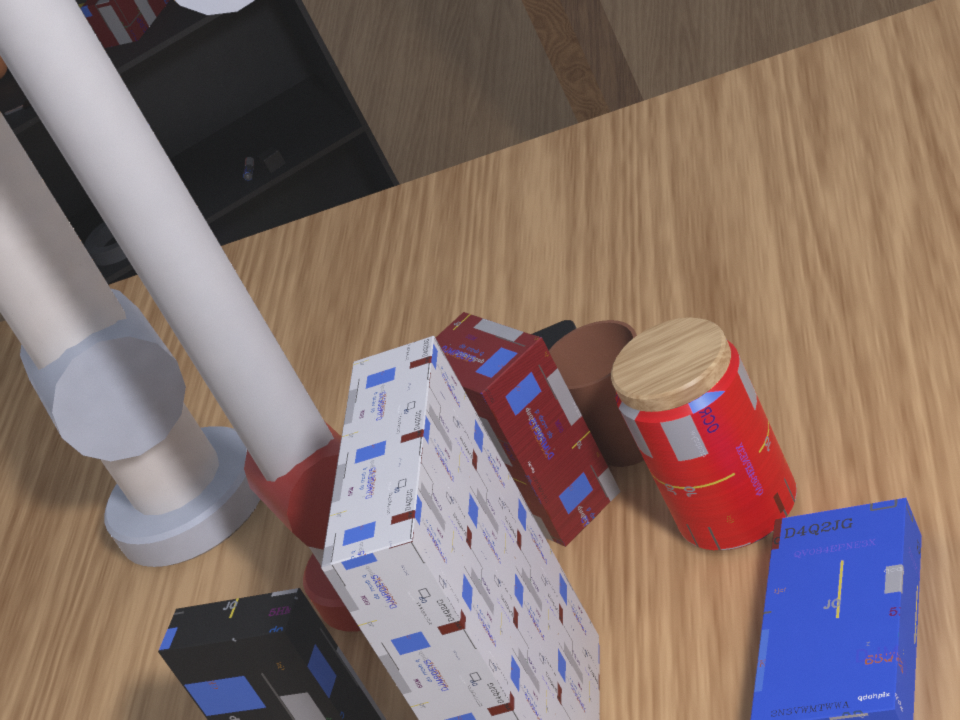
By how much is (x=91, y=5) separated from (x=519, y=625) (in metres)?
1.984

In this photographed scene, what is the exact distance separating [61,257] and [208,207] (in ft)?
5.256

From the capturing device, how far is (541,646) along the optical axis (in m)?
1.268

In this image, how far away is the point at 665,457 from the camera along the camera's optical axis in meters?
1.367

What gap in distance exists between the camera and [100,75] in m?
1.276

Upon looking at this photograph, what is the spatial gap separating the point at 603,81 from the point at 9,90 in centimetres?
90.9

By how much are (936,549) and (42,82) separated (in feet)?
2.132

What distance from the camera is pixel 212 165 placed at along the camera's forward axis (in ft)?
10.685

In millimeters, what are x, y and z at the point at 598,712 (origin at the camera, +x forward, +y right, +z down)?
(1344, 79, 234)

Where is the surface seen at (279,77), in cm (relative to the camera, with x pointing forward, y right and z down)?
(334.8, -33.1, -46.7)

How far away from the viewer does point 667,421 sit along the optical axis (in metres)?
1.342

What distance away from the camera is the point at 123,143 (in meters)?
1.295

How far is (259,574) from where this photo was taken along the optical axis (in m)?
1.622

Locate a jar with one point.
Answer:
[703, 433]

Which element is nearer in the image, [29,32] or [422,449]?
[422,449]

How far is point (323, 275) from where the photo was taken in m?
1.950

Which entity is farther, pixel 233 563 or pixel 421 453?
pixel 233 563

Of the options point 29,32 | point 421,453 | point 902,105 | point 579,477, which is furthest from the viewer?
point 902,105
